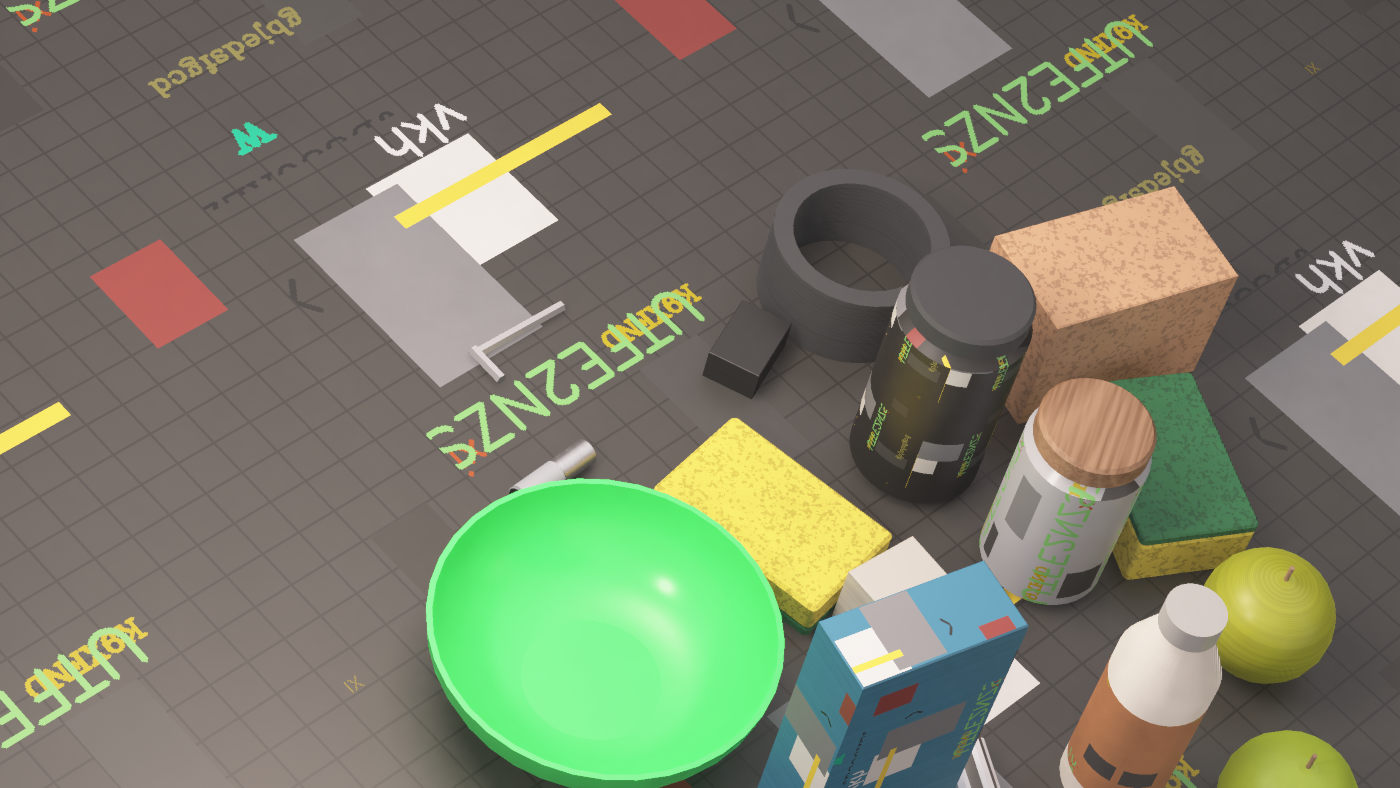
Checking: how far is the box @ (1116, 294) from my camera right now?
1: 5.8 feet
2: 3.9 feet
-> 1
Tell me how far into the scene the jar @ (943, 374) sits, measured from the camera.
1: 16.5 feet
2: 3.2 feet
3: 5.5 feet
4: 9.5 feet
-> 3
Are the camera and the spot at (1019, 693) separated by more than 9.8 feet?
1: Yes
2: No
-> 2
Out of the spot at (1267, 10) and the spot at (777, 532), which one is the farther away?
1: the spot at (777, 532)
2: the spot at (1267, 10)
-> 2
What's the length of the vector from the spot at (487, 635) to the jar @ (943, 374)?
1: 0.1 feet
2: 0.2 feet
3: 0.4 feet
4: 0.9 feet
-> 4
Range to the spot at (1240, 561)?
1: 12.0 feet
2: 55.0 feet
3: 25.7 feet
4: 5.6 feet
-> 4
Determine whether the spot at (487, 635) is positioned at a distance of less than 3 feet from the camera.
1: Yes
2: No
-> 2
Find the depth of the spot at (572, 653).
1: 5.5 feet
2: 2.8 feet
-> 1
